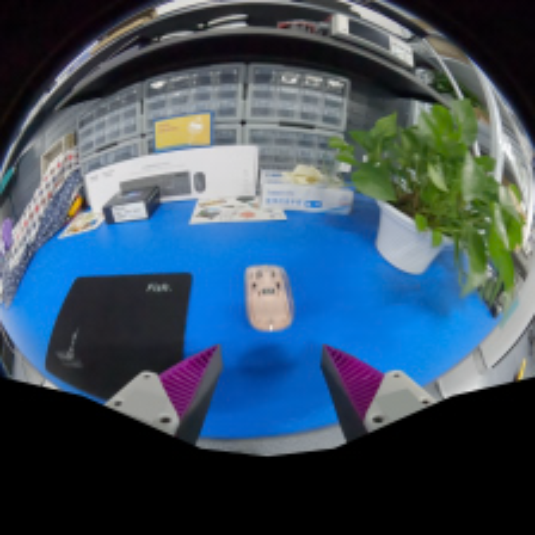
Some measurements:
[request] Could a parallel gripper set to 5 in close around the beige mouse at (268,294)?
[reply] yep
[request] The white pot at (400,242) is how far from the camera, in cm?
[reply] Maybe 31.3 cm.
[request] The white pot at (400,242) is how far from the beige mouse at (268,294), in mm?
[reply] Roughly 250 mm in a straight line.
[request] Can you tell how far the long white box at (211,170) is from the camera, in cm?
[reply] It's about 47.2 cm away.
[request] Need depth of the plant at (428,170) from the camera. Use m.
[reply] It's roughly 0.175 m from the lens.
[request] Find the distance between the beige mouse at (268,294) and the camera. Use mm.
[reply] 260 mm.
